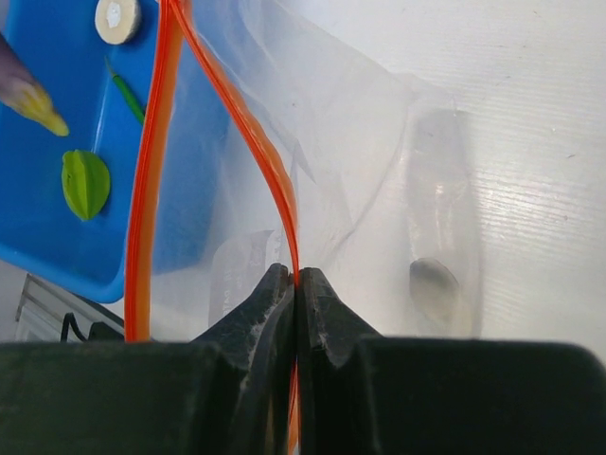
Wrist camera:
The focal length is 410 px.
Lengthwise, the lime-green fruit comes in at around 4 in.
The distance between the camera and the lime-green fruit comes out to 21 in.
